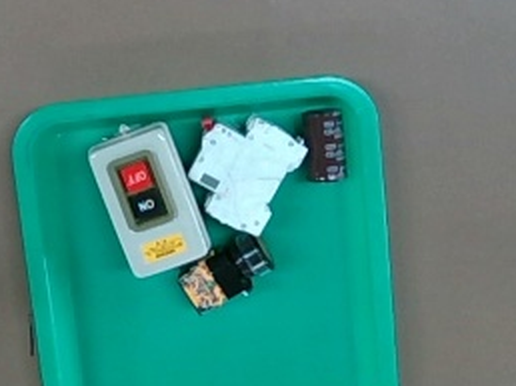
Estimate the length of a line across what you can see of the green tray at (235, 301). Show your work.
Real size ≈ 26.2 cm
Opposite edges: (35, 321), (390, 286)
Size in pixels = √((390 − 35)² + (321 − 286)²) = 357 px
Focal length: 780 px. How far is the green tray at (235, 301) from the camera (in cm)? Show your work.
Distance = focal length × real size ÷ size in pixels = 780 × 26.2 ÷ 357 = 57.2 cm
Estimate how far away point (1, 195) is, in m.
0.589
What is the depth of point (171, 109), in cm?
55.9
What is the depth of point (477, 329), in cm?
60.1
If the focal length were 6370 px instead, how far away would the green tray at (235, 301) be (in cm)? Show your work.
Distance = focal length × real size ÷ size in pixels = 6370 × 26.2 ÷ 357 = 467.5 cm
